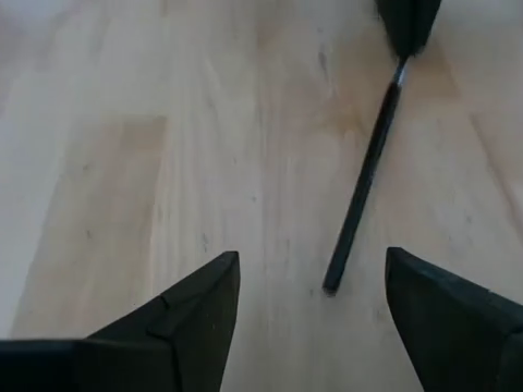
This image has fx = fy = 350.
Query: Can you see if the brush @ column 362, row 196 is left of the fingertips? Reply YES or NO.
Result: NO
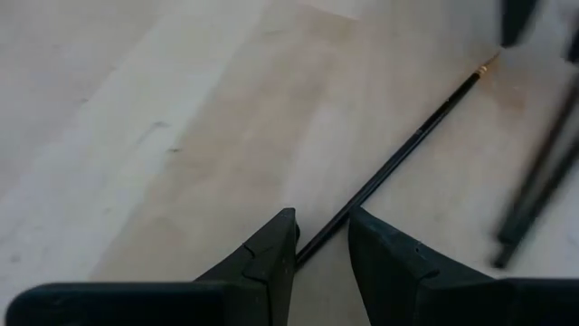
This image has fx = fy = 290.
Query: Can you see if the thin dark brush @ column 399, row 158 is left of the fingertips? Reply YES or NO.
Result: NO
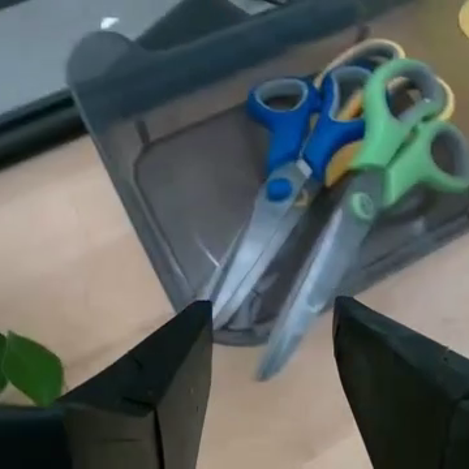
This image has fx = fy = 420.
Query: Can you see if the green-handled scissors @ column 386, row 183 is left of the fingertips? Reply YES or NO.
Result: NO
